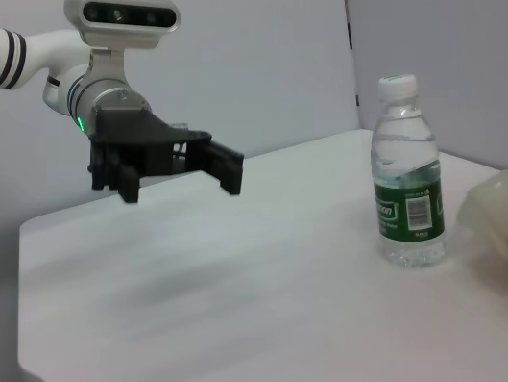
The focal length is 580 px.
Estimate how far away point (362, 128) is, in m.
1.027
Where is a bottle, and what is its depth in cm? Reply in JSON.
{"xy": [404, 150], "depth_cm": 52.4}
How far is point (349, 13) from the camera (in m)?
0.972
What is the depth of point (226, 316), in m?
0.528
